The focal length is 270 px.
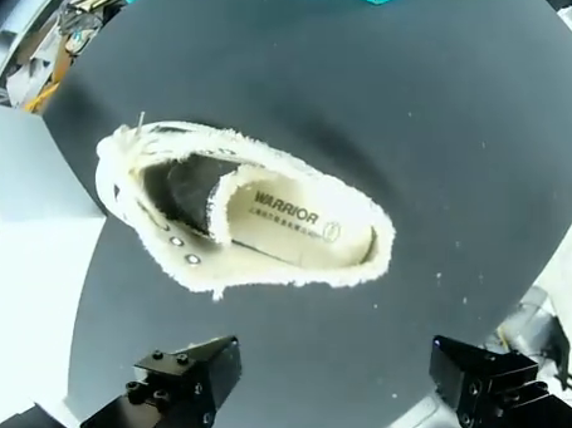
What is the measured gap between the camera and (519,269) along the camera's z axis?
196 mm

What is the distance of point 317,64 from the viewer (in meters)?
0.22

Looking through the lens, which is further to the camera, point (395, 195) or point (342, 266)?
point (395, 195)

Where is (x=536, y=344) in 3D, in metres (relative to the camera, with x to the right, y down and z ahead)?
(0.897, 0.454, 0.549)

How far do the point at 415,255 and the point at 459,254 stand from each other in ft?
0.15

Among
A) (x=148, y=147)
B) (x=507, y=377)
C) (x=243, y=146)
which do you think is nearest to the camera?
(x=507, y=377)

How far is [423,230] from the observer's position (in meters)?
0.21

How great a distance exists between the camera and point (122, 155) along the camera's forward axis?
0.16 meters

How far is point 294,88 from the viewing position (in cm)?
22.3

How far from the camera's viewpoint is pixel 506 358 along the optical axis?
0.172 feet

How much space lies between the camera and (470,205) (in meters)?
0.20

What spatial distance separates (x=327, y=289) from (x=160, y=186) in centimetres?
15.6

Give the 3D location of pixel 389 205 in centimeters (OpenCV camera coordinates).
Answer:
(8.6, -0.9, 21.3)

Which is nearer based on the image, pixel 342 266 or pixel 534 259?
pixel 342 266

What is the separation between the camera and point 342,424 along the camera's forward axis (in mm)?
214

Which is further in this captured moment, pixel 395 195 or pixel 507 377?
pixel 395 195

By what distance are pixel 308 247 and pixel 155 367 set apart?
125 millimetres

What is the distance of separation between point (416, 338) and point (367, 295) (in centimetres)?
6.9

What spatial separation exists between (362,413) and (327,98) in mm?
315

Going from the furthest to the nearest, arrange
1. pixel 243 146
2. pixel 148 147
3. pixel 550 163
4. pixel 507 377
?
1. pixel 550 163
2. pixel 148 147
3. pixel 243 146
4. pixel 507 377

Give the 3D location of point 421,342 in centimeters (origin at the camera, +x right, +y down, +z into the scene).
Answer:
(12.7, 12.1, 20.7)

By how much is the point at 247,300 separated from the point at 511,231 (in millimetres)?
271

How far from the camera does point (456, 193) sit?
0.21 meters
